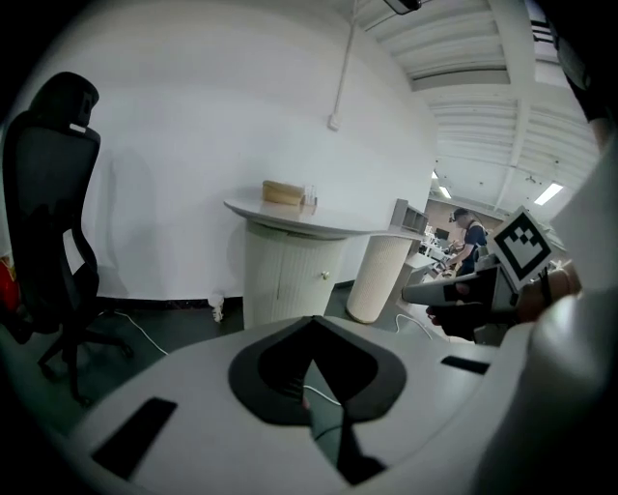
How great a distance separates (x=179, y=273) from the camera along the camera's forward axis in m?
0.682

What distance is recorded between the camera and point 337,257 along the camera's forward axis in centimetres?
47.7

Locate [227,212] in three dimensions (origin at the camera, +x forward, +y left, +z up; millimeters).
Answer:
(714, 443, 194)

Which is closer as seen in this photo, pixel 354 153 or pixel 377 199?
pixel 354 153

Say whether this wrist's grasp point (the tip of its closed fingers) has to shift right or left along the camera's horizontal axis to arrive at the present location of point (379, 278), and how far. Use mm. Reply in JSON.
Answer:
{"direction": "right", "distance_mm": 473}

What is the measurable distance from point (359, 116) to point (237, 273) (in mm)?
1404

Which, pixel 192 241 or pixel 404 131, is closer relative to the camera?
pixel 192 241

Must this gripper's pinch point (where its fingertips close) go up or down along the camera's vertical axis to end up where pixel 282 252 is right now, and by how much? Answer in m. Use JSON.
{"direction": "up", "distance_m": 0.040}

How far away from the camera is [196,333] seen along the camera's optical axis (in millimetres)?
661

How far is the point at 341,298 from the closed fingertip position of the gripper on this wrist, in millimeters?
1302

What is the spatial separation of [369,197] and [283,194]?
0.832 m

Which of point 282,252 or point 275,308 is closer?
point 282,252

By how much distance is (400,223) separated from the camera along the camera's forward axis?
1372 millimetres

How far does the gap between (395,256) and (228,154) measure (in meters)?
1.133

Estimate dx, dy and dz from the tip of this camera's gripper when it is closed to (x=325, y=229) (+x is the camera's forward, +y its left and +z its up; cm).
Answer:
(18.7, -2.6, 9.1)

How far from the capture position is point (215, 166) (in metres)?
0.601

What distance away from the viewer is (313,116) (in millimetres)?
705

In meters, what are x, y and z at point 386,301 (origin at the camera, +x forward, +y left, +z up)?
(1.350, -0.794, -0.547)

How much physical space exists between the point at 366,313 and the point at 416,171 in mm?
1696

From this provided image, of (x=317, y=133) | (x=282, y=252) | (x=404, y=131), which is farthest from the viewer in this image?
(x=404, y=131)

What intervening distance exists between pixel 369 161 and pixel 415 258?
4.123ft

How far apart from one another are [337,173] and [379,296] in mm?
917

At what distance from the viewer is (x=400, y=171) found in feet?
4.075

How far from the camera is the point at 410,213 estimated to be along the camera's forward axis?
142.5cm

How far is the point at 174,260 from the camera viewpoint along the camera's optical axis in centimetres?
64.8

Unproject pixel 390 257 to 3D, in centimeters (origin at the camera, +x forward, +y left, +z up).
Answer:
(87.2, -52.4, -6.2)

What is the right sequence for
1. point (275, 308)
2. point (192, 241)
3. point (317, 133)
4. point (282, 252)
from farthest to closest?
point (317, 133) → point (192, 241) → point (275, 308) → point (282, 252)
